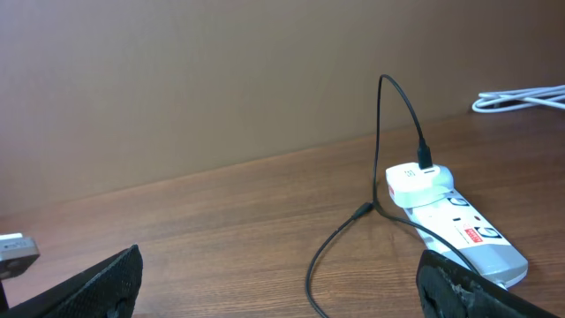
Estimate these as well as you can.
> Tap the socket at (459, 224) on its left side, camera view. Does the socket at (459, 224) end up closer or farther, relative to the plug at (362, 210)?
farther
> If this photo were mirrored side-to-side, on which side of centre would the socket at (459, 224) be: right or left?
left
